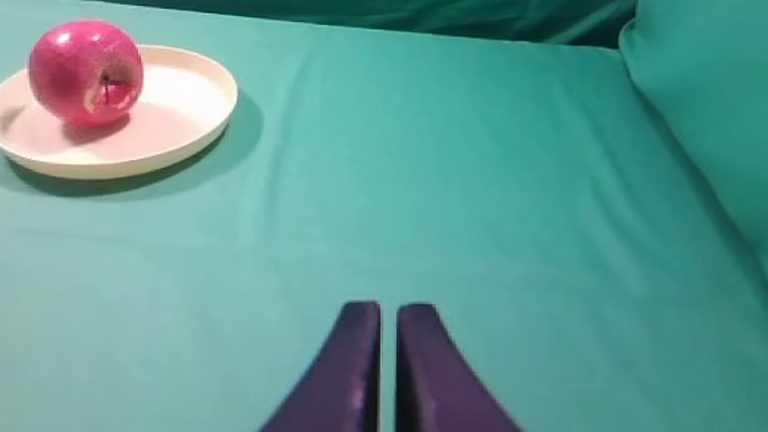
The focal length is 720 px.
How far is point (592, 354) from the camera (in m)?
0.406
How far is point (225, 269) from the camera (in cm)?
44.9
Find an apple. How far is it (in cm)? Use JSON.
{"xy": [87, 74], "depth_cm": 52.1}
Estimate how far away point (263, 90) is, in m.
0.636
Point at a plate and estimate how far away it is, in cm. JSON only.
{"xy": [187, 103], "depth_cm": 60.4}
